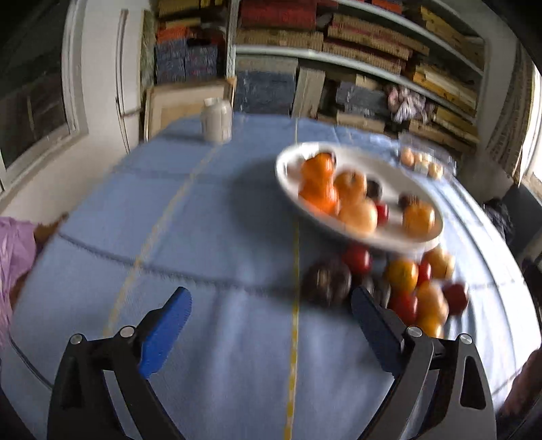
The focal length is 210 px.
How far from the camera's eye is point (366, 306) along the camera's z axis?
9.2cm

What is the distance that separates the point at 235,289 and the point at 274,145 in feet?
1.119

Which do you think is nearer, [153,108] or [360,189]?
[360,189]

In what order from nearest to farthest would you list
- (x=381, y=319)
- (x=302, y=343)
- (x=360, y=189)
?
1. (x=381, y=319)
2. (x=302, y=343)
3. (x=360, y=189)

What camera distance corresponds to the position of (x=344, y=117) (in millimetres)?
1160

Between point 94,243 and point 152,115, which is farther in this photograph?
point 152,115

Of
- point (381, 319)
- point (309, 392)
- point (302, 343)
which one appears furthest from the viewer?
point (302, 343)

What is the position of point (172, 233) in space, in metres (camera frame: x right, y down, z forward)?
(-0.111, 0.003, 0.214)

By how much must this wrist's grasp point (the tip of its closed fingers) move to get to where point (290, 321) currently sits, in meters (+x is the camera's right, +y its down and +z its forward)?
(0.015, 0.040, 0.028)

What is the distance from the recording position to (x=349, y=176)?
22.5 centimetres

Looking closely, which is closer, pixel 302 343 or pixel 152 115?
pixel 302 343

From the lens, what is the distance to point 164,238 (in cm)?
20.7

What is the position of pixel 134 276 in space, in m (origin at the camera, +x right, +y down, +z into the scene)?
(-0.134, 0.045, 0.168)

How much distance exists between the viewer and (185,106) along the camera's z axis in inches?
43.19

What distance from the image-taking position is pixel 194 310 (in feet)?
0.511

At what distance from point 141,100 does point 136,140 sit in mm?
307

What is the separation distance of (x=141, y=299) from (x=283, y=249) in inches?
5.87

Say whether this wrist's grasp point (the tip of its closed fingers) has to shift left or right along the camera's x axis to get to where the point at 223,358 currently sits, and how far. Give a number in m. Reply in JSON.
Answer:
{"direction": "left", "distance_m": 0.036}

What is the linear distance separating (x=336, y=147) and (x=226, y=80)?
43.08 inches

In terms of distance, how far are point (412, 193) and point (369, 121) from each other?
3.800 feet

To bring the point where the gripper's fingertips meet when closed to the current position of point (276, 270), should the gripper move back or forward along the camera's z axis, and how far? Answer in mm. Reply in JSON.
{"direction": "forward", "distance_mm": 64}

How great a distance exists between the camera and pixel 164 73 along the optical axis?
1049 millimetres

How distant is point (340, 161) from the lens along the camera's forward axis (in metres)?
0.350

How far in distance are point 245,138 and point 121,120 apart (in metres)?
1.197

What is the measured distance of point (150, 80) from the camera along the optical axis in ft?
3.431

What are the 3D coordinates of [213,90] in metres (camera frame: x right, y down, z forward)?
(-0.369, -0.875, 1.050)

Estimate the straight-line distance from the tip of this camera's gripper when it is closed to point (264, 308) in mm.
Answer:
46
